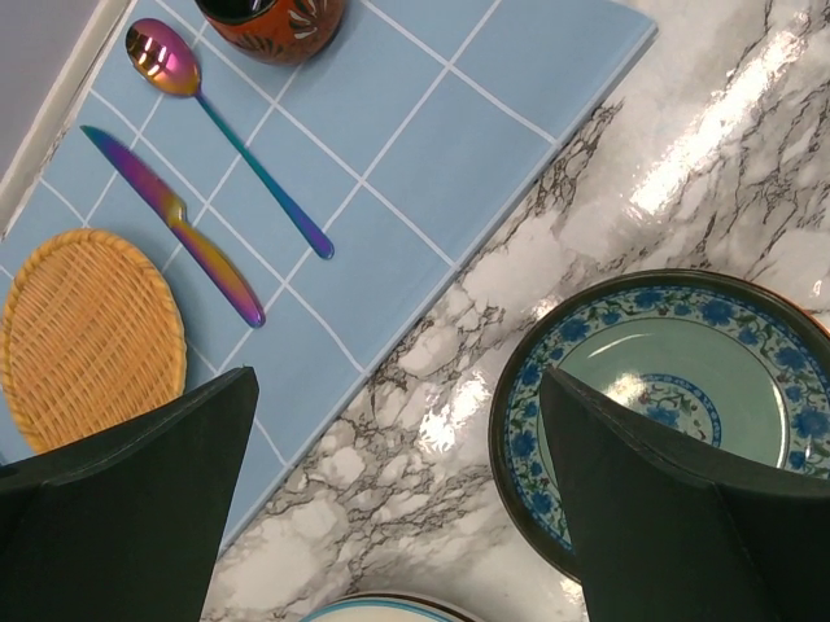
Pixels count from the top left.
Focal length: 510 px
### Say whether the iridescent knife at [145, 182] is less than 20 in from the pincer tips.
yes

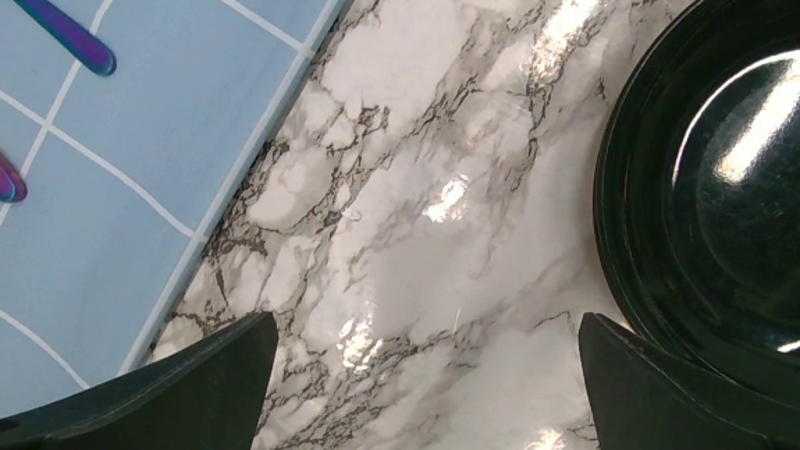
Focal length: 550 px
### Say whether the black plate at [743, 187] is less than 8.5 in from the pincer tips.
yes

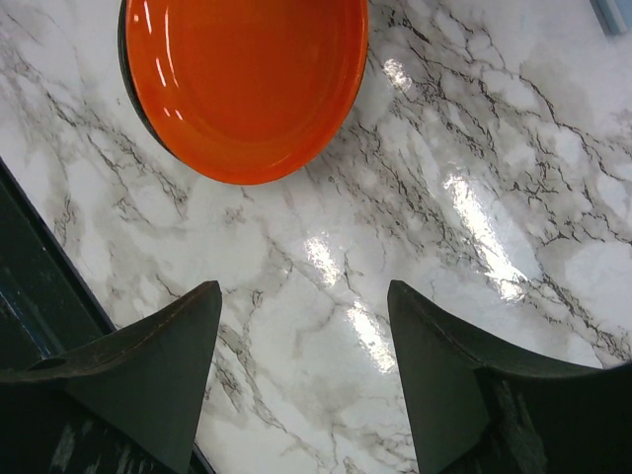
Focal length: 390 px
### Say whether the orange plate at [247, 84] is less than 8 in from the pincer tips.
yes

